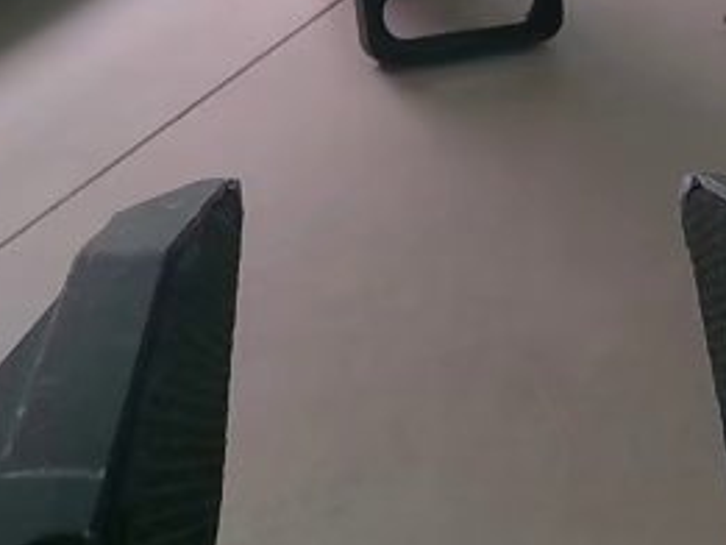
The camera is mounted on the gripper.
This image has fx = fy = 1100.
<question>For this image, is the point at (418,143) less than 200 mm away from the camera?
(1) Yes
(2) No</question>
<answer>2</answer>
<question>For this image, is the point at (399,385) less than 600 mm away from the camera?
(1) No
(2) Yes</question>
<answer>2</answer>
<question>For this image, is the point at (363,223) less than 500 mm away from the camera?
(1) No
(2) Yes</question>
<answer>2</answer>
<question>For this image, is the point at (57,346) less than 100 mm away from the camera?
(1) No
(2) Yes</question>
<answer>2</answer>
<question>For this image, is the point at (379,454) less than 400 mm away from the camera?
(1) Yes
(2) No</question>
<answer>1</answer>
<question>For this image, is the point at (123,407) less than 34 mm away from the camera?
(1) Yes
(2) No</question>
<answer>2</answer>
